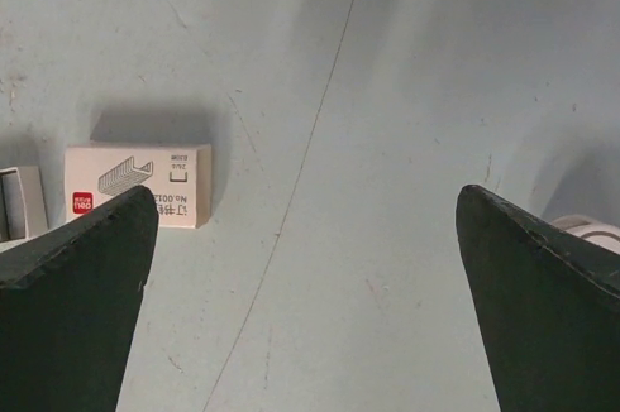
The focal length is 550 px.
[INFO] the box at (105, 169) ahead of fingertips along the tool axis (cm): 3.9
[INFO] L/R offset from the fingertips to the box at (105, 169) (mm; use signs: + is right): -75
